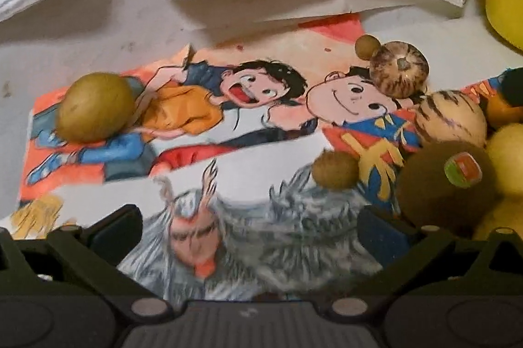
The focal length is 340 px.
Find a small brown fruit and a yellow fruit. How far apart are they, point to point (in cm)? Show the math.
Small brown fruit: at (334, 170), depth: about 20.8 cm
Yellow fruit: at (99, 104), depth: about 24.6 cm
Offset across the image: about 17.5 cm
Depth offset = 24.6 - 20.8 = 3.8 cm
Total distance = sqrt(offset across the image^2 + depth offset^2) = sqrt(17.5^2 + 3.8^2) = 17.9 cm
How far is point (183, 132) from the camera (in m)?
0.269
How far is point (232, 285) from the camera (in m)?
0.164
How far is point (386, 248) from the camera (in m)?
0.107
